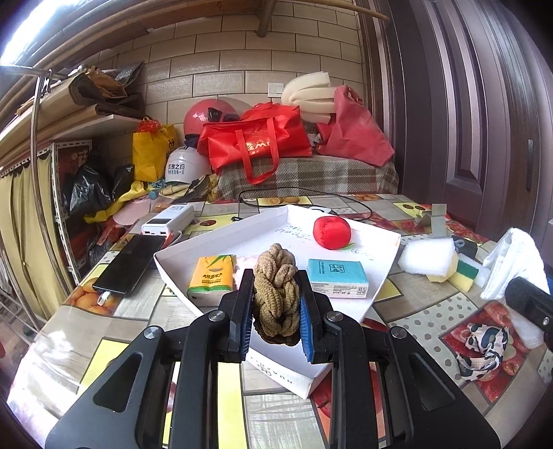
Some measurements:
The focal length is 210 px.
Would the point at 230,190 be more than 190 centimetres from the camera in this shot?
No
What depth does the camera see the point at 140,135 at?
Roughly 65.9 centimetres
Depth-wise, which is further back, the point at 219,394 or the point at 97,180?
The point at 97,180
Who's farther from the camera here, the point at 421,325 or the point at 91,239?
The point at 91,239
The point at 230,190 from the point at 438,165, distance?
Roughly 92.7 centimetres
